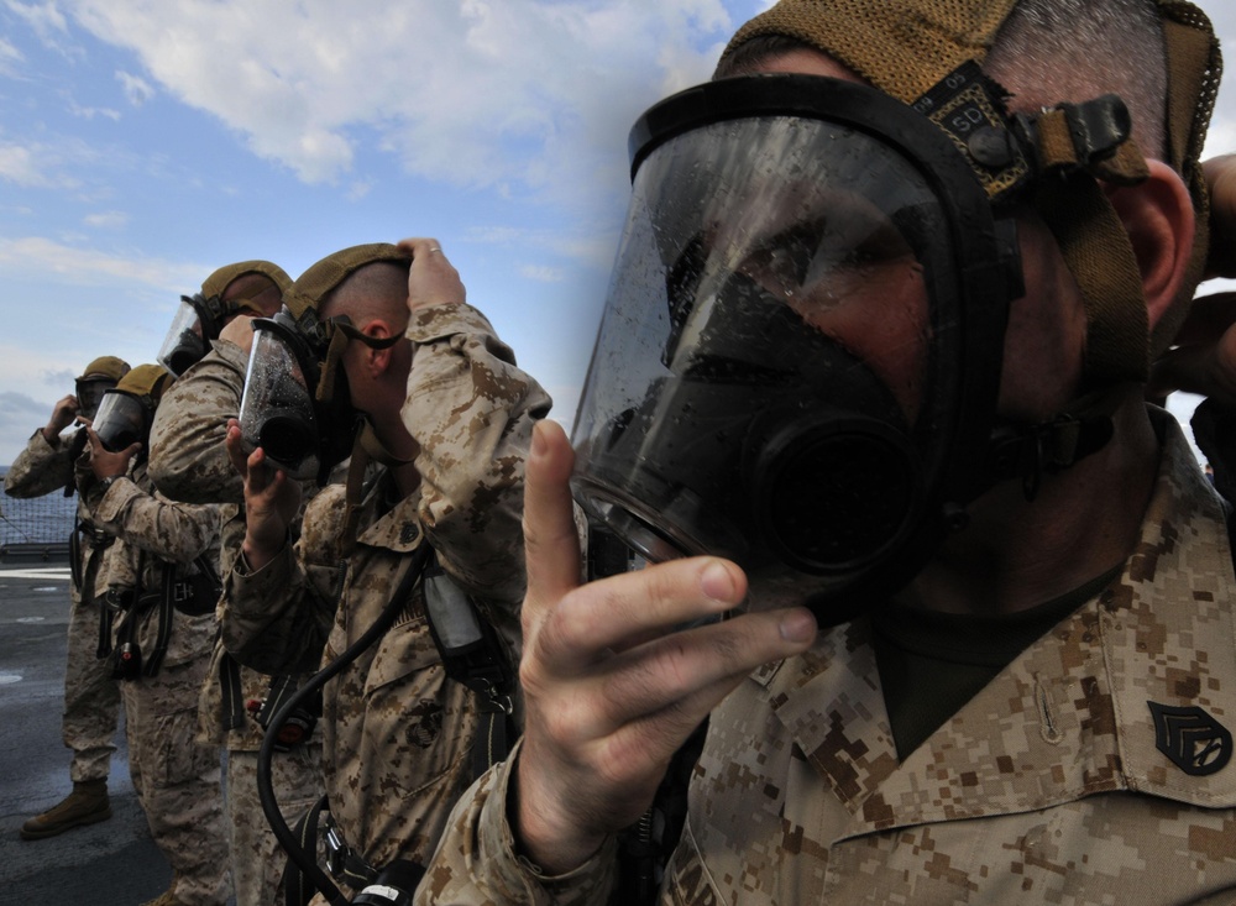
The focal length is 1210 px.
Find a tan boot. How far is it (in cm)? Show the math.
Position in the image: (71, 811)
Edge pixels: (21, 837), (106, 792)
Size in pixels = sqrt((106 - 21)**2 + (837 - 792)**2) = 96 px
Physical size ~ 26.0 cm
Depth = focal length * physical size / size in pixels = 1210 * 26.0 / 96 = 327.7 cm
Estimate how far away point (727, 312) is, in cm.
81.6
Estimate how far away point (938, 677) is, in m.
0.939
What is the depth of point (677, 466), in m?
0.814
